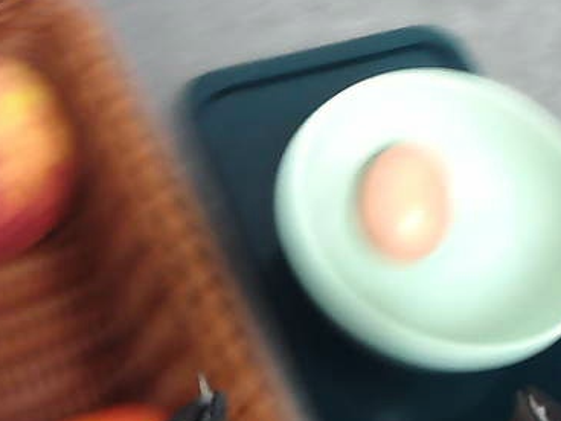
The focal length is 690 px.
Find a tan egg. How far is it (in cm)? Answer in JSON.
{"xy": [403, 200], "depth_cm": 33.2}
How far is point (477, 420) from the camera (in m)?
0.311
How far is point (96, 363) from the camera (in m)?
0.281
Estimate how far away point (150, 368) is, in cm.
27.0
